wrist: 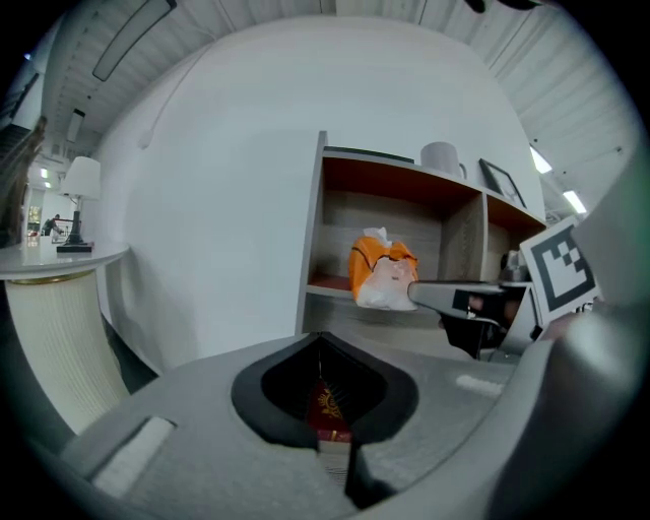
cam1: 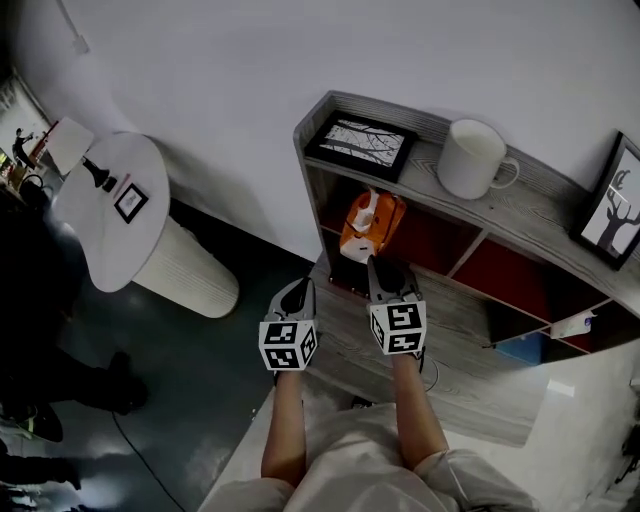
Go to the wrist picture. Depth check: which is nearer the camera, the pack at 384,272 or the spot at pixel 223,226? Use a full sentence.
The pack at 384,272 and the spot at pixel 223,226 differ in depth, and the closer of them is the pack at 384,272.
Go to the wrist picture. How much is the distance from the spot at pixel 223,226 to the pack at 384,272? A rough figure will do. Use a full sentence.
The distance from the spot at pixel 223,226 to the pack at 384,272 is 0.41 m.
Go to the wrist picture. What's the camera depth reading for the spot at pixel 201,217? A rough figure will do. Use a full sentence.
The spot at pixel 201,217 appears at a camera distance of 0.38 m.
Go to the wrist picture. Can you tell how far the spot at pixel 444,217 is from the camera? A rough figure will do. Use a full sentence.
From the look of it, the spot at pixel 444,217 is 0.31 m from the camera.
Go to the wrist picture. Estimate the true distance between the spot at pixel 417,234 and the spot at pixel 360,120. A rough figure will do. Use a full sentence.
The real-world distance between the spot at pixel 417,234 and the spot at pixel 360,120 is approximately 0.35 m.
